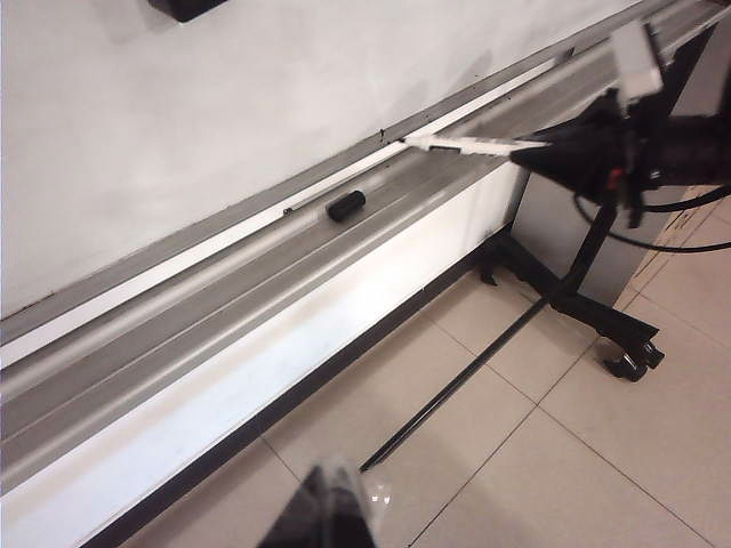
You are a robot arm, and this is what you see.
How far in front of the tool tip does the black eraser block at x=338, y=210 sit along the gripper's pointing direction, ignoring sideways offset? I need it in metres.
0.34
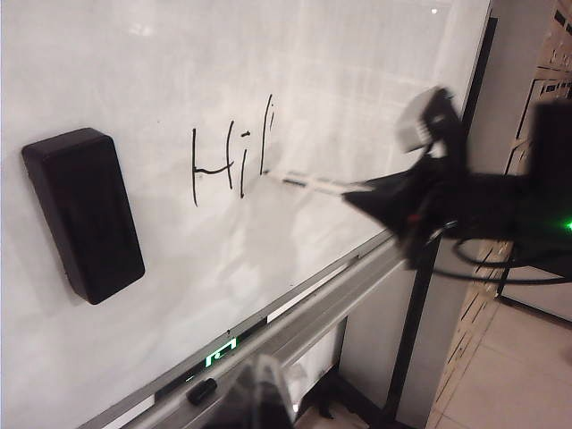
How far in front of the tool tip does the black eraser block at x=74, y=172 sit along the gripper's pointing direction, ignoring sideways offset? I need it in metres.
0.18
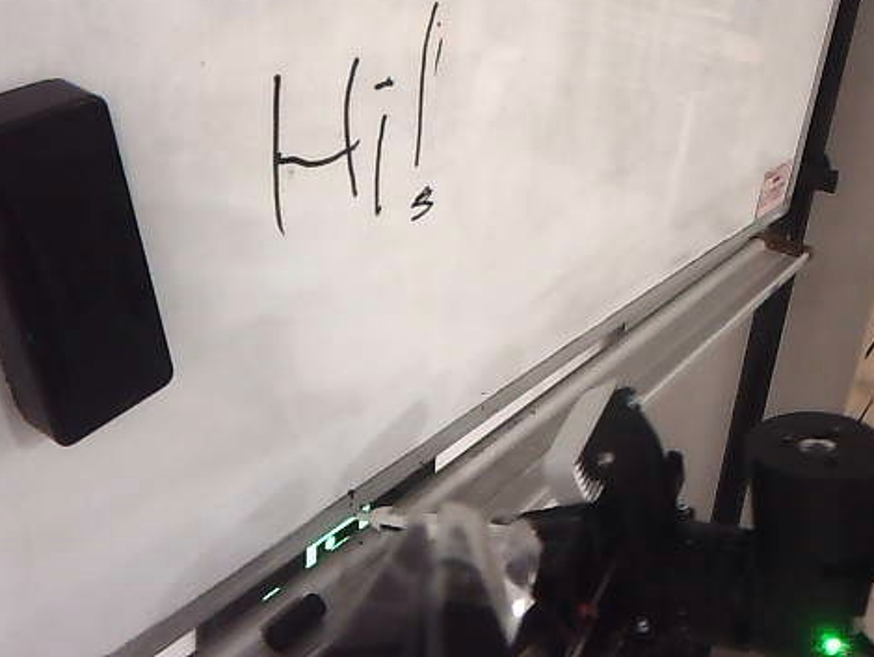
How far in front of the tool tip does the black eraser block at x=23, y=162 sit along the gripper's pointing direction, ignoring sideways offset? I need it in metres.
0.17
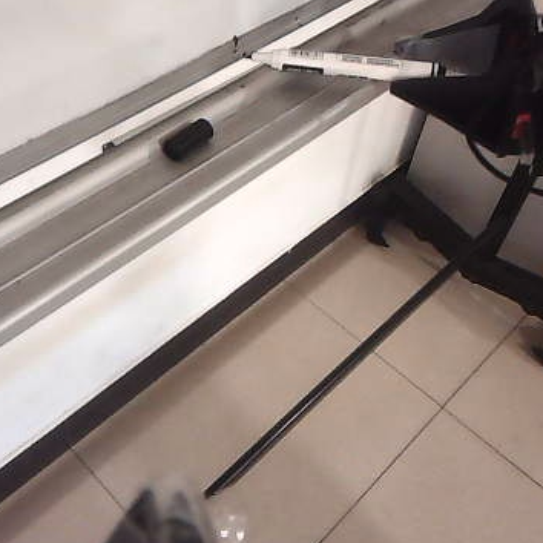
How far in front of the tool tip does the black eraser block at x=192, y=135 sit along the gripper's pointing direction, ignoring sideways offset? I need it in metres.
0.35
